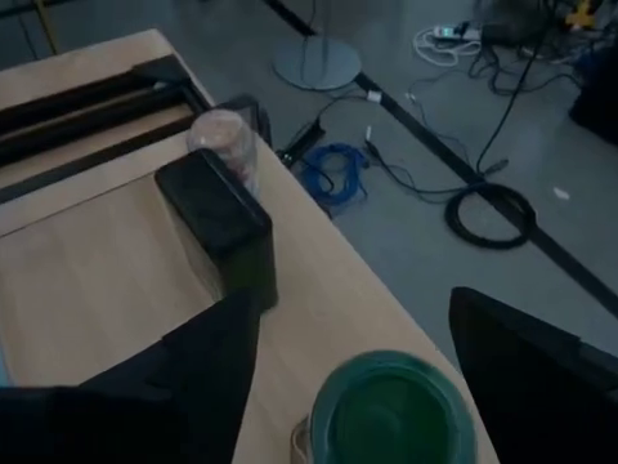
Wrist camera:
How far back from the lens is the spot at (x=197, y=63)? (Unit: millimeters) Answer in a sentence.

The camera sees the spot at (x=197, y=63) at a depth of 1859 millimeters.

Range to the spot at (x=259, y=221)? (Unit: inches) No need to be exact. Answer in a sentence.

From the viewpoint of this photo, the spot at (x=259, y=221) is 7 inches away.

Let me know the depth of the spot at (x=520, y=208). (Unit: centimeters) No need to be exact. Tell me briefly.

The spot at (x=520, y=208) is at a depth of 145 centimeters.

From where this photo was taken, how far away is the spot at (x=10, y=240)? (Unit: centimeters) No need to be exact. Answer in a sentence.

The distance between the lens and the spot at (x=10, y=240) is 26 centimeters.

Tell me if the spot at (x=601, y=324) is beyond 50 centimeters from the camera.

Yes

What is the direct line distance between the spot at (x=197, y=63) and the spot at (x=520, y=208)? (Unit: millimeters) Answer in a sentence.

In the real scene, the spot at (x=197, y=63) and the spot at (x=520, y=208) are separated by 1456 millimeters, point to point.

